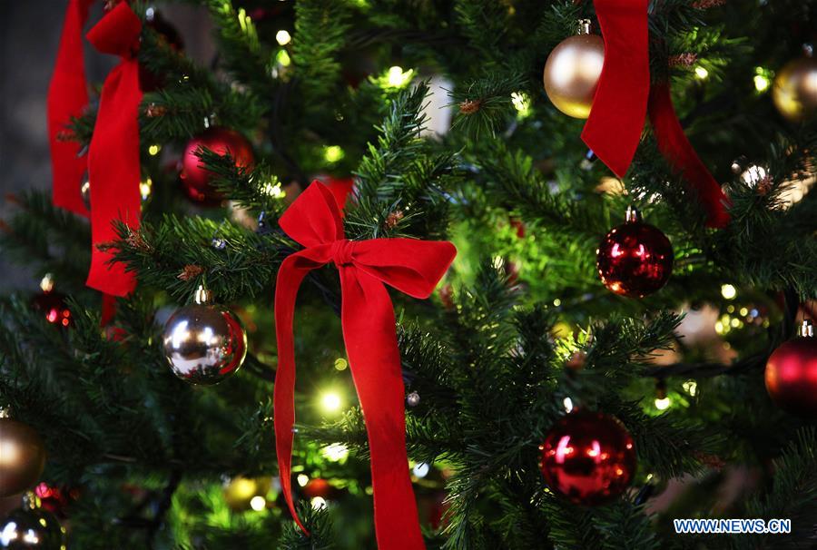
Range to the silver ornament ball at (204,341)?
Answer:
I'd say 76.5 centimeters.
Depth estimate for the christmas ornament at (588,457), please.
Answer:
Close to 65.2 centimeters.
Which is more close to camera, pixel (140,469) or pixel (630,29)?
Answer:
The nearer one is pixel (630,29).
